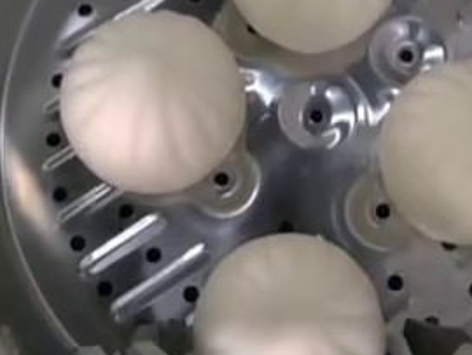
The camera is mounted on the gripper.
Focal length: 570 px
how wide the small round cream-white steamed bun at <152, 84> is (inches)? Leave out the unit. 2.9
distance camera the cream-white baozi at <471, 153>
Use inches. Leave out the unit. 8.4
